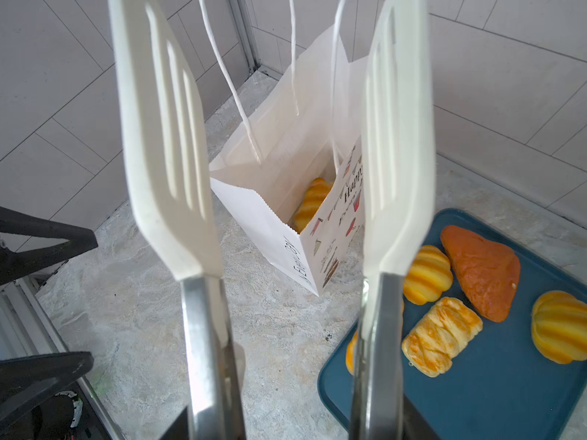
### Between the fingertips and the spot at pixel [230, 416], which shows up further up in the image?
The fingertips are further up in the image.

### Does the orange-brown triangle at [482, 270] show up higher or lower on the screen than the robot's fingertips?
The orange-brown triangle at [482, 270] is higher in the image.

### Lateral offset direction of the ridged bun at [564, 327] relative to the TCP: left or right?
The ridged bun at [564, 327]? right.

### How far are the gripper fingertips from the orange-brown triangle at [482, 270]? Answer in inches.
15.3 inches in a straight line.

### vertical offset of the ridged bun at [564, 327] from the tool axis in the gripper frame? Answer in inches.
In the gripper frame, the vertical correction needed to align with the ridged bun at [564, 327] is 6.3 inches down.

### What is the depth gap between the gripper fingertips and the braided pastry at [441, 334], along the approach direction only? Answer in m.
I'd say 0.186 meters.

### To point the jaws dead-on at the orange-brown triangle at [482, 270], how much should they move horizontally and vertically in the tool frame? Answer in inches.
Move 11.1 inches to the right and 4.6 inches down.

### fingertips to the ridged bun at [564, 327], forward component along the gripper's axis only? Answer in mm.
Approx. 178 millimeters.

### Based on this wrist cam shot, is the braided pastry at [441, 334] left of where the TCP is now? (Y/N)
N

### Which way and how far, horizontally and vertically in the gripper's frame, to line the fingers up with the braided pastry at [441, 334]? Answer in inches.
In the gripper frame, pointing the fingers straight at the braided pastry at [441, 334] calls for a shift of 8.2 inches to the right and 7.1 inches down.

